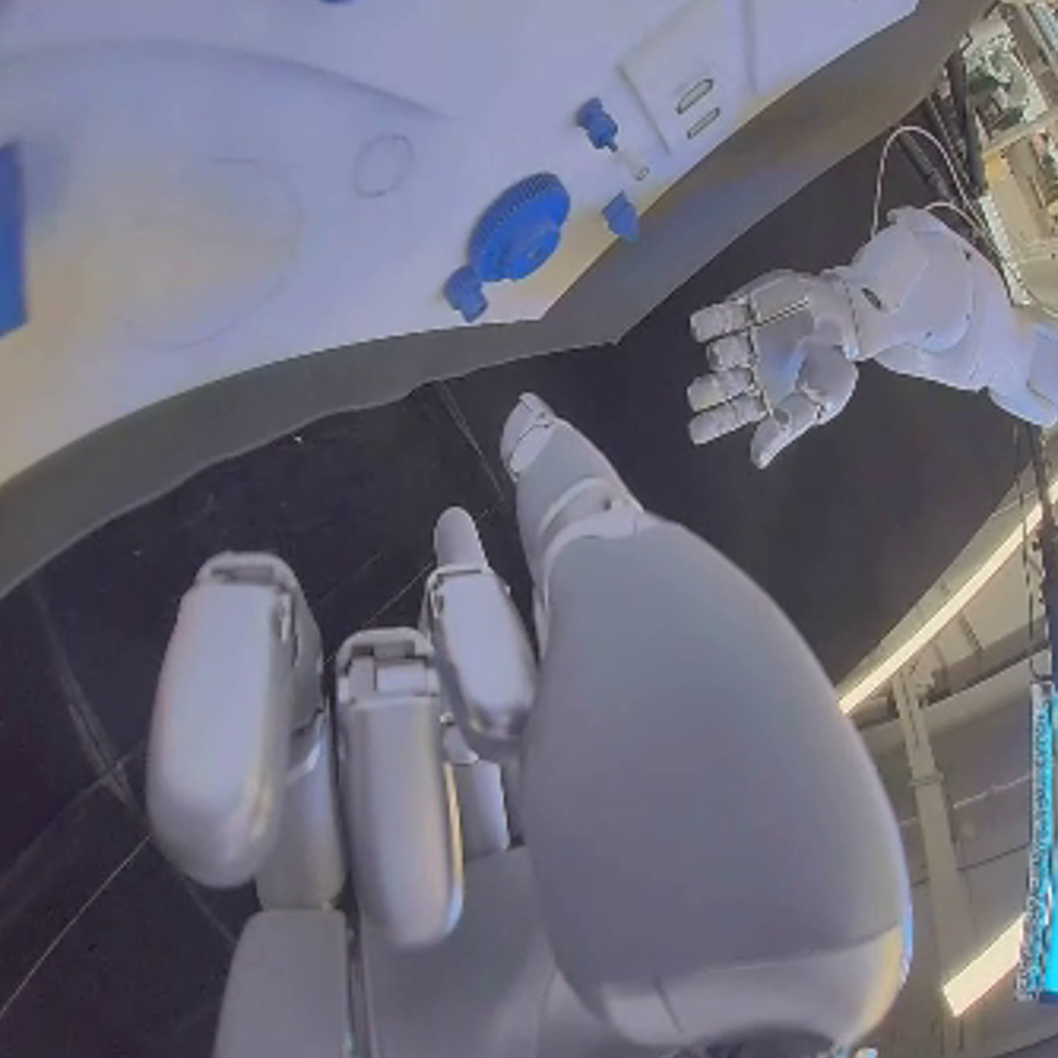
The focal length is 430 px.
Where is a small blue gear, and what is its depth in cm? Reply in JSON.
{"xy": [517, 232], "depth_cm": 18.9}
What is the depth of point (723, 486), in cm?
101.2
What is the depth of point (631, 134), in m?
0.19
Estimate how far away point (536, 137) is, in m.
0.15
